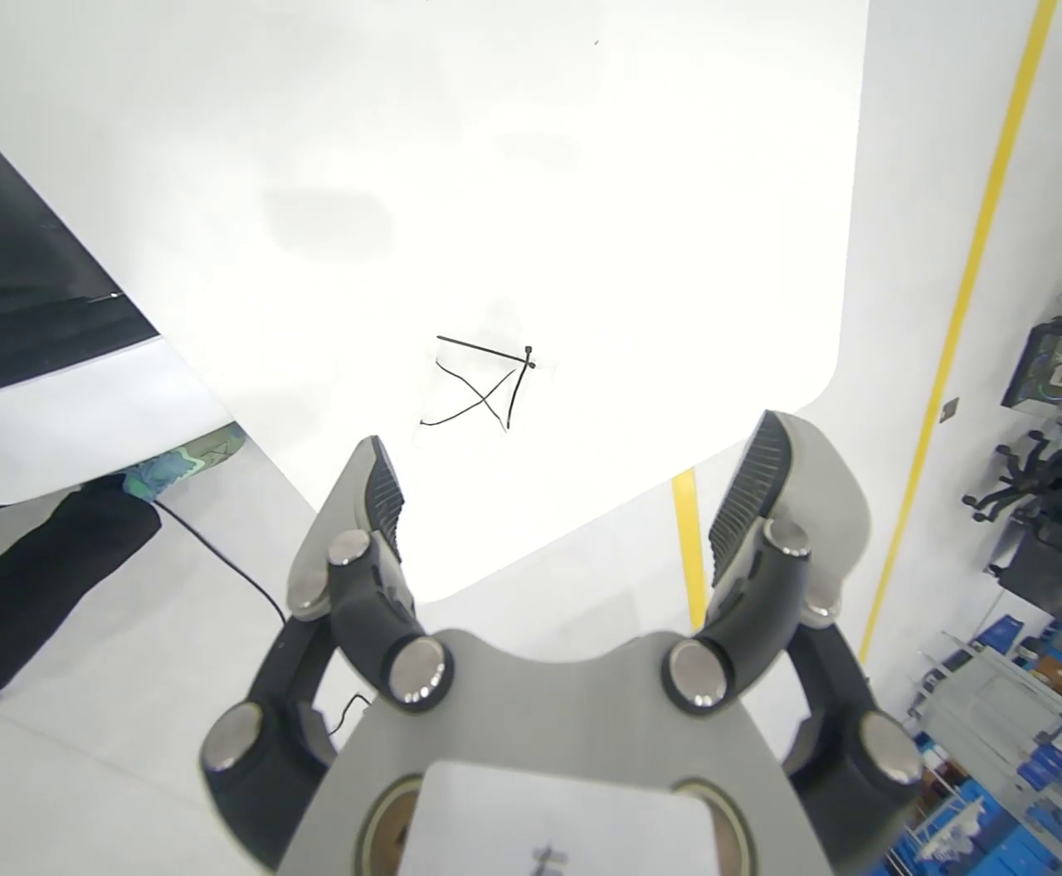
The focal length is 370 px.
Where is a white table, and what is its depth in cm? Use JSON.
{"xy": [581, 164], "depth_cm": 28.0}
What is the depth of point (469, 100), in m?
0.243
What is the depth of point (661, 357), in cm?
37.4
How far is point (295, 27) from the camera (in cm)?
20.4
